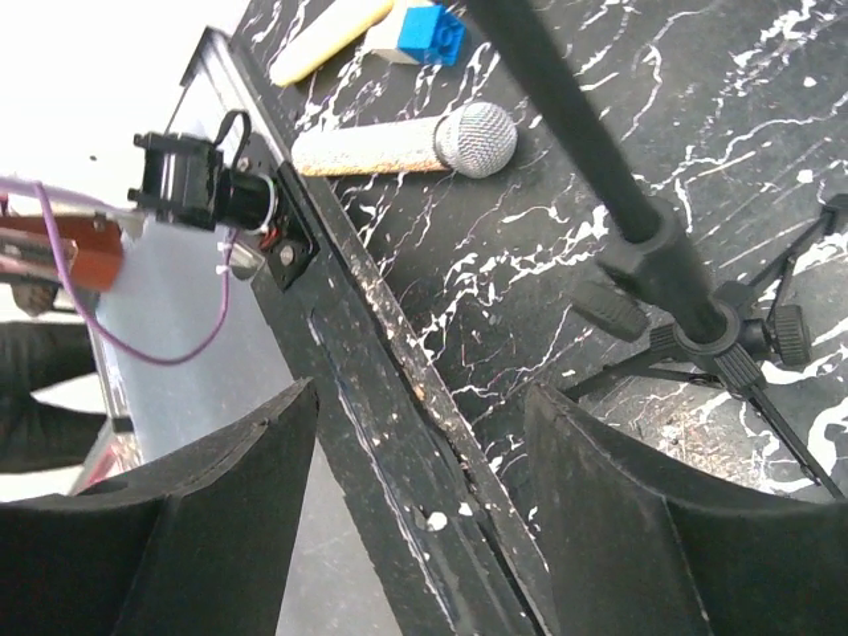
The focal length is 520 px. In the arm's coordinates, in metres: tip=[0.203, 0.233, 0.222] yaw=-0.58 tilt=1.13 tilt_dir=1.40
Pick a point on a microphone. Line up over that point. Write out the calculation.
Microphone: at (472, 139)
Spot straight below the gripper: (649, 388)
Gap right in the picture ≈ -0.090 m
Gap up in the picture ≈ 0.163 m
Picture right, in the arm's axes = (cos(yaw), sin(yaw)) = (cos(-0.58), sin(-0.58)) = (0.836, -0.548)
Picture up, in the arm's axes = (-sin(yaw), cos(yaw)) = (0.548, 0.836)
Move = gap right * picture right + gap up * picture up = -0.090 * (0.836, -0.548) + 0.163 * (0.548, 0.836) = (0.014, 0.186) m
New position = tip + move = (0.203, 0.233) + (0.014, 0.186) = (0.217, 0.419) m
Distance to move = sqrt(0.014^2 + 0.186^2) = 0.187 m
Lined up to begin with (within 0.02 m)? 0.187 >= 0.02, so no
